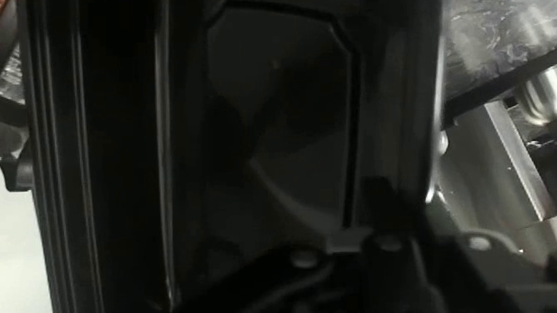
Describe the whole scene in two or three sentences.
A large, dark, glossy object with long raised ridges fills most of the view, with a panel outlined by a groove in its middle. Blurry dark mechanical parts, probably the gripper, show along the bottom. Shiny grey and metallic-looking items are on the right, and a bright pale area is at the lower left.
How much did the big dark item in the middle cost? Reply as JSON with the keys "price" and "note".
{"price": null, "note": "The photo doesn't show what it cost, so I can't tell."}
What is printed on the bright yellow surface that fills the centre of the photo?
The surface filling the centre is black, not bright yellow, and no printing can be made out on it.
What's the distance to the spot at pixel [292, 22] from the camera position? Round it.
23 cm
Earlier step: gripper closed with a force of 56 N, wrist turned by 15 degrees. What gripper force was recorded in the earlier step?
56 N
